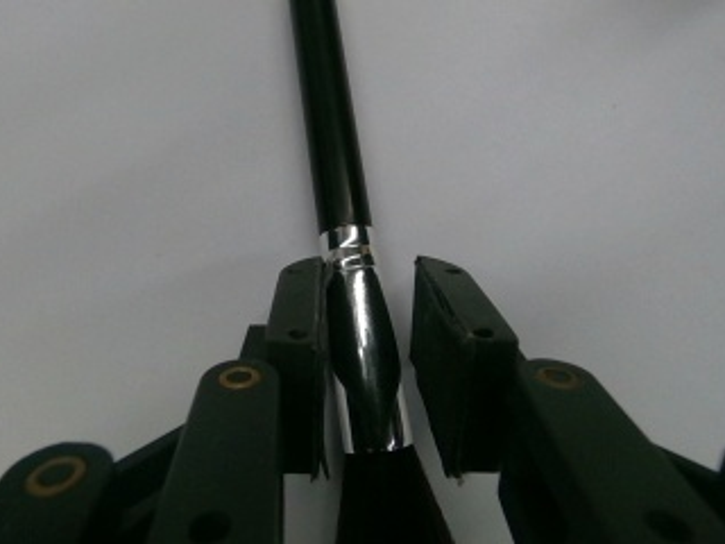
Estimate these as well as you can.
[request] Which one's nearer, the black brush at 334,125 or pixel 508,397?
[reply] pixel 508,397
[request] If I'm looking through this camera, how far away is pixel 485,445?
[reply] about 0.075 m
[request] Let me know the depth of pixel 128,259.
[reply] about 0.110 m
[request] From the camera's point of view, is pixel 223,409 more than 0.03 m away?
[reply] yes
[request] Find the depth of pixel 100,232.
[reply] about 0.111 m
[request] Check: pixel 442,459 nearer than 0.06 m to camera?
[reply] no
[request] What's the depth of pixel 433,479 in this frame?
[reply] about 0.093 m
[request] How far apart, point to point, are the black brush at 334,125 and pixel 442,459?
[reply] about 0.066 m
